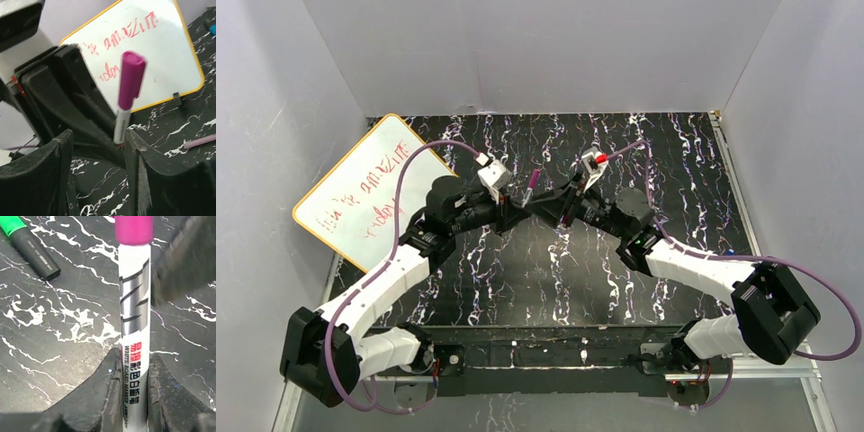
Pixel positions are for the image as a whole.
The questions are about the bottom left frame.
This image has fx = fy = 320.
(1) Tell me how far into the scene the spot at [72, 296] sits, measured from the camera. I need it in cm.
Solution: 39.1 cm
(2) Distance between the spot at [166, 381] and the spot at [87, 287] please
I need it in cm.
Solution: 30.6 cm
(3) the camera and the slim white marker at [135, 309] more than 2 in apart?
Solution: yes
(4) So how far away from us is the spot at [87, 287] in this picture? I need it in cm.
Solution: 39.9 cm
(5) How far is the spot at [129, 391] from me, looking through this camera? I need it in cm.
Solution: 11.8 cm
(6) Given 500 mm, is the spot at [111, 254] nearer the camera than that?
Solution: yes
